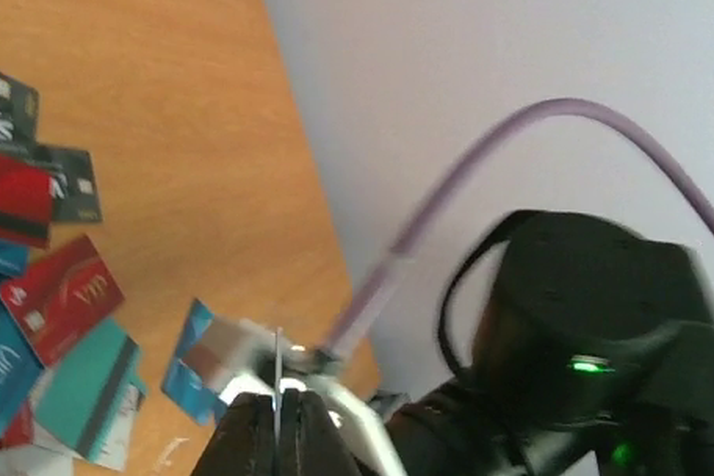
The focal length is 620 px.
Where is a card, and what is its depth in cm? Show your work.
Pixel: (66, 292)
Edge pixels: (39, 260), (85, 331)
Span in pixels = sqrt((85 - 39)^2 + (331 - 260)^2) = 85 px
Actual span ≈ 5.3 cm
Depth = focal length * actual span / span in pixels = 620 * 5.3 / 85 = 38.7 cm
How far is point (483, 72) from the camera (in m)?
0.677
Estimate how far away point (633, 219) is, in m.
0.627
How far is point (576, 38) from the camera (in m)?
0.630
